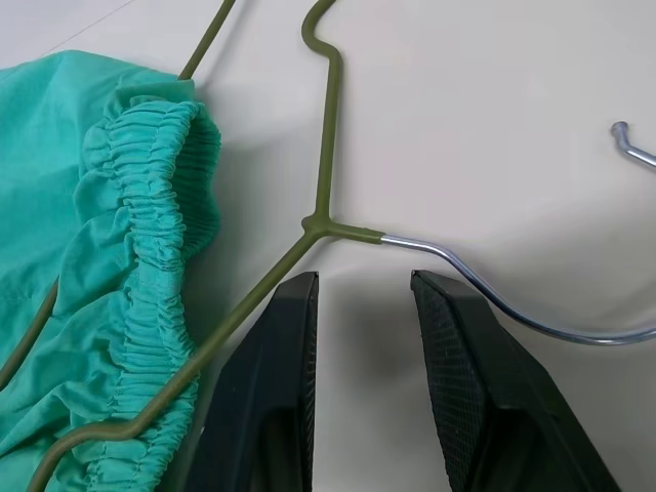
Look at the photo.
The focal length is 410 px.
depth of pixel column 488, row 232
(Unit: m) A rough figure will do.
Approx. 0.10 m.
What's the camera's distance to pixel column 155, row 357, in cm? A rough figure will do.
Approx. 10 cm.
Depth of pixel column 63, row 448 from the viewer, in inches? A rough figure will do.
Approx. 4 in.
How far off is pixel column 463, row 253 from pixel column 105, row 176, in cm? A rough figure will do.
Approx. 10 cm.
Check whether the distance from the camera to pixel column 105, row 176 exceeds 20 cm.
No.
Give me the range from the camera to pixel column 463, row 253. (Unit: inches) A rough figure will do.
Approx. 4 in.
